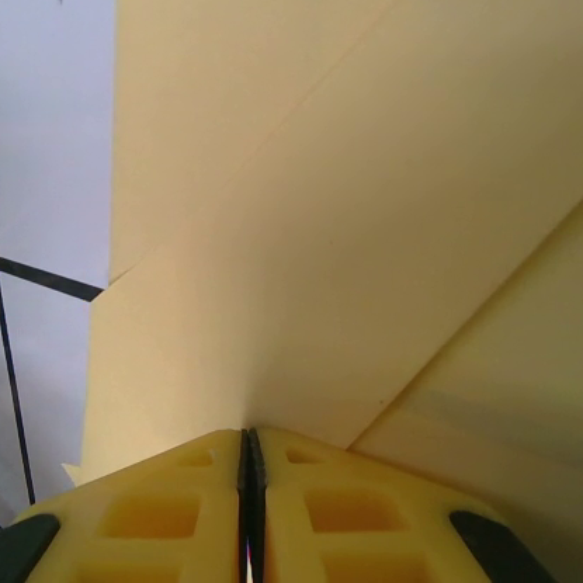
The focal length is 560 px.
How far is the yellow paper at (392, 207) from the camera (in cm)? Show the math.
True span ≈ 3.3 cm
Edge pixels: (293, 109), (484, 298)
Apparent span = sqrt((484 - 293)^2 + (298 - 109)^2) = 269 px
Depth = focal length * true span / apparent span = 560 * 3.3 / 269 = 6.9 cm
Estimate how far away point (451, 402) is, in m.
0.068
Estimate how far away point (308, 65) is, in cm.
7.1
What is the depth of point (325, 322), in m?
0.078
